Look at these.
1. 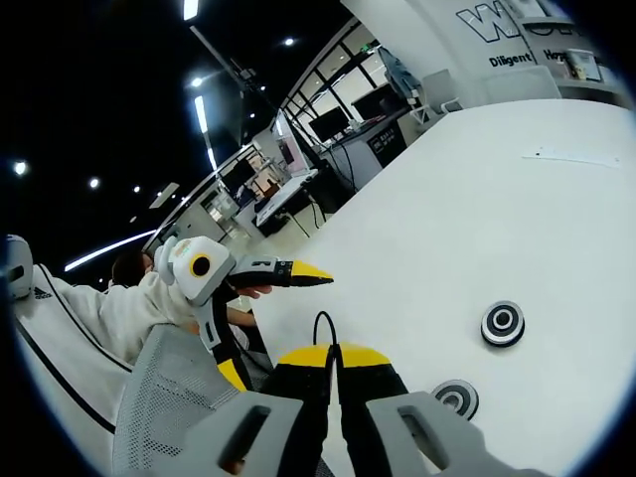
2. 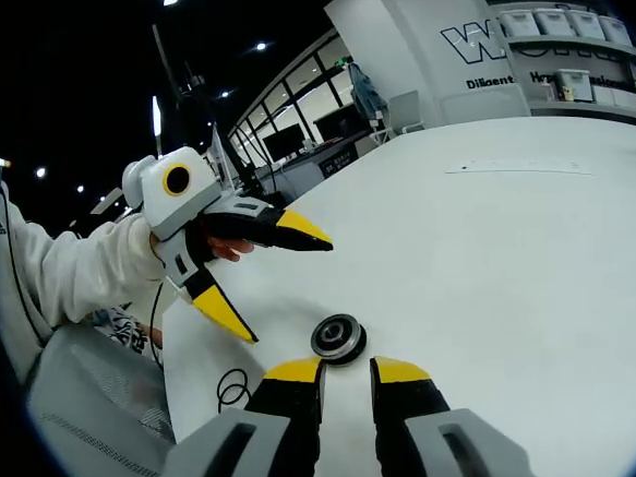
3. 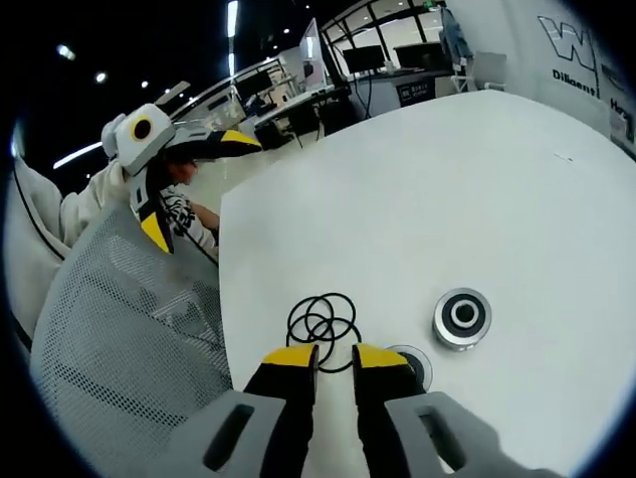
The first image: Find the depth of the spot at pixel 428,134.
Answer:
0.68 meters.
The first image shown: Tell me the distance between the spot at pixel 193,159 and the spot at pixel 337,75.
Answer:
3.43 meters.
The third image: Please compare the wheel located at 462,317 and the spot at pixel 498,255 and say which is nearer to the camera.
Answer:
The wheel located at 462,317.
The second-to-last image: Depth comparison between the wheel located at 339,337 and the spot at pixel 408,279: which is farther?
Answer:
The spot at pixel 408,279.
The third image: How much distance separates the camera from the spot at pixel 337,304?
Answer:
0.17 meters.
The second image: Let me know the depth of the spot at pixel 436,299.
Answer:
0.17 meters.
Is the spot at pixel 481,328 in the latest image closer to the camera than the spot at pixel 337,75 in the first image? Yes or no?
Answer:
Yes.
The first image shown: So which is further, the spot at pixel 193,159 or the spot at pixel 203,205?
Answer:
The spot at pixel 203,205.
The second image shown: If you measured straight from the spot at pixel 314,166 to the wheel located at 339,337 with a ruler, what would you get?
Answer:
2.03 meters.
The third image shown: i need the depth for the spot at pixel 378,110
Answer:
1.83 meters.
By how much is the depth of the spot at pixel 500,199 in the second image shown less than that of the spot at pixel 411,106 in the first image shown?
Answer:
1.58 meters.
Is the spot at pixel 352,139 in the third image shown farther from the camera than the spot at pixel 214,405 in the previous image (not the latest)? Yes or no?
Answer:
Yes.
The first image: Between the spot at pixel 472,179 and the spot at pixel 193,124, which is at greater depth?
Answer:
The spot at pixel 193,124.
